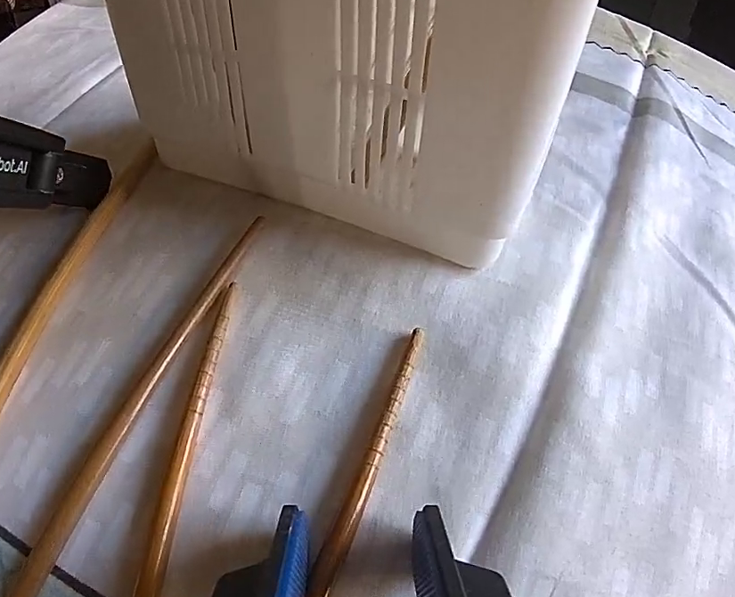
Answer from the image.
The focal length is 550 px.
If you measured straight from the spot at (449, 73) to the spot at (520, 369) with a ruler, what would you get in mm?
About 82 mm.

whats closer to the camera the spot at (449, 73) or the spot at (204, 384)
The spot at (449, 73).

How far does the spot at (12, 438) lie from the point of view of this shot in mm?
About 130 mm.

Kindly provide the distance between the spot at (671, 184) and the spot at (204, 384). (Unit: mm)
About 200 mm.

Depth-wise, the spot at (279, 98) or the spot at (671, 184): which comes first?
The spot at (279, 98).

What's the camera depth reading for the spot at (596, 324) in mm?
About 161 mm.

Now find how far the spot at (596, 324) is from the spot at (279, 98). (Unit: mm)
About 115 mm.

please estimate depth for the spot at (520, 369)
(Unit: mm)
About 150 mm.

